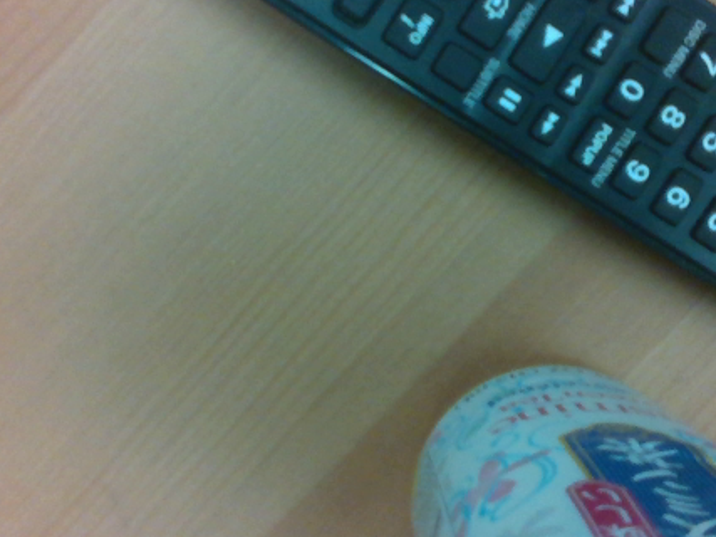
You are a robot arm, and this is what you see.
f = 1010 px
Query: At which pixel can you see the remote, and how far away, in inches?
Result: (512, 19), 7.0 inches
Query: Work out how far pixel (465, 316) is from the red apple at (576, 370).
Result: not in the image
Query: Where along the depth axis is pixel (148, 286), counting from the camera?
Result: 7.9 inches
